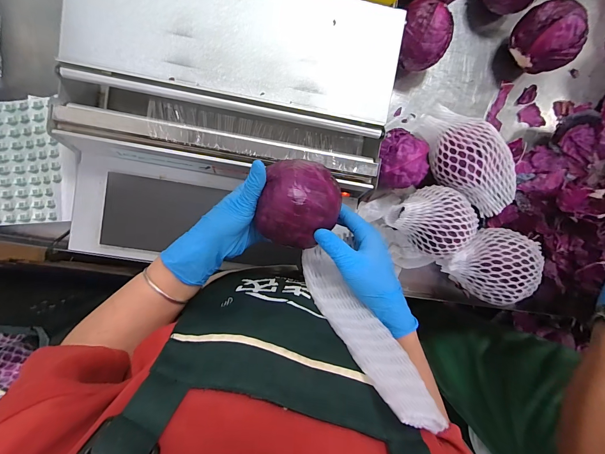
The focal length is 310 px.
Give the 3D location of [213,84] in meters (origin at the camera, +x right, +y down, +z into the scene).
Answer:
(-0.130, -0.209, 0.452)

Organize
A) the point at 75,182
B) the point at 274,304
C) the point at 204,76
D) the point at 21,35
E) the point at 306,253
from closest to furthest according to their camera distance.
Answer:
the point at 274,304 → the point at 306,253 → the point at 204,76 → the point at 75,182 → the point at 21,35

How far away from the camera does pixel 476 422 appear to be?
617 millimetres

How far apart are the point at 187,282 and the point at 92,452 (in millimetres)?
196

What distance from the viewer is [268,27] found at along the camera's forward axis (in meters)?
0.453

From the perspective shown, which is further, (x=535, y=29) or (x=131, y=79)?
(x=535, y=29)

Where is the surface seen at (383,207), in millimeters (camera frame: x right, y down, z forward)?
(156, -37, 593)

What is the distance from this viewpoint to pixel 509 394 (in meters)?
0.581

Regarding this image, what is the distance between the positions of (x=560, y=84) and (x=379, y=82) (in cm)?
45.4

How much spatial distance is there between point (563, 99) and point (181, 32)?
2.442 ft

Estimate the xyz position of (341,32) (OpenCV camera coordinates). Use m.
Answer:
(0.058, -0.292, 0.463)

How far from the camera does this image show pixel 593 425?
0.366m

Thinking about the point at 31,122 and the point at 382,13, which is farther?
the point at 31,122

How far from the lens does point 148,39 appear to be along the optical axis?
0.438 metres

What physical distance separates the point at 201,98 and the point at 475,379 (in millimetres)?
746

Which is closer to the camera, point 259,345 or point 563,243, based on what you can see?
point 259,345

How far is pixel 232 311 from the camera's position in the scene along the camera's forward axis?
0.327 m

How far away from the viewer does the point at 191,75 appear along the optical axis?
0.450 m

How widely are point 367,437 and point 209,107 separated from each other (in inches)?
17.63

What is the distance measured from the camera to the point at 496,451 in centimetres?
56.0

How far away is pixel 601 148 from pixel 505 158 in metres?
0.304

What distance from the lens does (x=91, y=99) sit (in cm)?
52.3

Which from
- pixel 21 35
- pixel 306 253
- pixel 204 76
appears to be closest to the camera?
pixel 306 253
